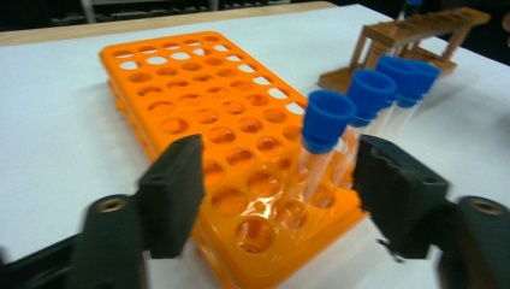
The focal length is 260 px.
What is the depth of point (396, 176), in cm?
7.3
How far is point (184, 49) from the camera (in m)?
0.25
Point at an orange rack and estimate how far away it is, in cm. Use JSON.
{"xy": [191, 87], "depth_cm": 20.7}
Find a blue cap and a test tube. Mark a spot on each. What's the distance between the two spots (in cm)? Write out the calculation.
Blue cap: at (330, 108), depth ≈ 9.2 cm
Test tube: at (427, 72), depth ≈ 12.0 cm
Gap across the image ≈ 5.7 cm
Depth gap = 12.0 - 9.2 = 2.8 cm
Total distance = √(gap across the image² + depth gap²) = √(5.7² + 2.8²) = 6.4 cm
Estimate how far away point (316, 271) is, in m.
0.16
